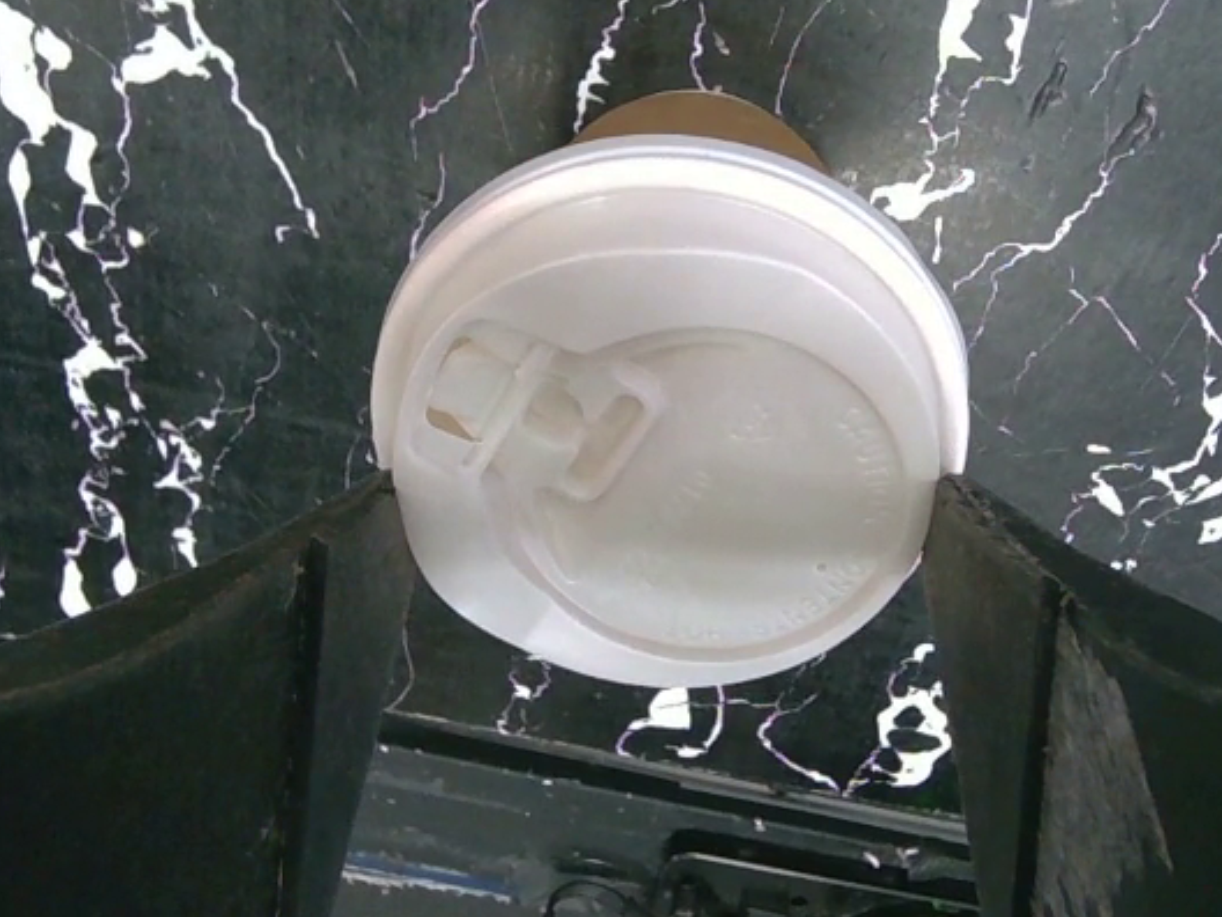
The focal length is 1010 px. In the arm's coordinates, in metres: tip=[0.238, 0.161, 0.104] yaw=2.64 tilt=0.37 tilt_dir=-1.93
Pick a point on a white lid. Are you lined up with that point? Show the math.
White lid: at (672, 387)
Where the gripper would land: (666, 494)
Offset right in the image ≈ 0.002 m
Offset up in the image ≈ 0.022 m
Image right, in the arm's axes = (cos(yaw), sin(yaw)) = (cos(2.64), sin(2.64)) = (-0.877, 0.481)
Image up, in the arm's axes = (-sin(yaw), cos(yaw)) = (-0.481, -0.877)
Move = offset right × image right + offset up × image up = 0.002 × (-0.877, 0.481) + 0.022 × (-0.481, -0.877) = (-0.012, -0.018) m
Target = tip + move = (0.238, 0.161) + (-0.012, -0.018) = (0.226, 0.143) m
Length of the move = √((-0.012)² + (-0.018)²) = 0.022 m
Lined up (within 0.02 m)? 0.022 ≥ 0.02, so no
